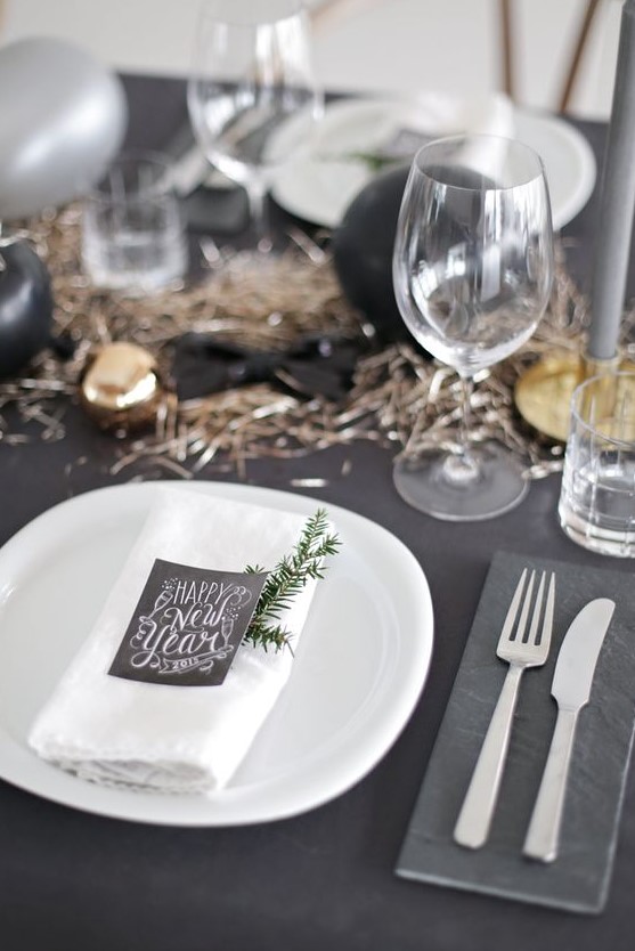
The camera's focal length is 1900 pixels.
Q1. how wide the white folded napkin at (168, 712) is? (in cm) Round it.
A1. About 10cm, judging by the image.

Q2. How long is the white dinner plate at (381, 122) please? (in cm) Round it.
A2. I'd put the white dinner plate at (381, 122) at 25cm.

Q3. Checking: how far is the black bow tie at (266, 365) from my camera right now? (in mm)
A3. 1278mm from the camera.

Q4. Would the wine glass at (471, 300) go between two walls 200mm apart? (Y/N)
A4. Y

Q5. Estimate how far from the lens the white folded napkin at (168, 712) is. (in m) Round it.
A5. Somewhere near 0.97m.

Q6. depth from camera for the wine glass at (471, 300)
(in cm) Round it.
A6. About 111cm.

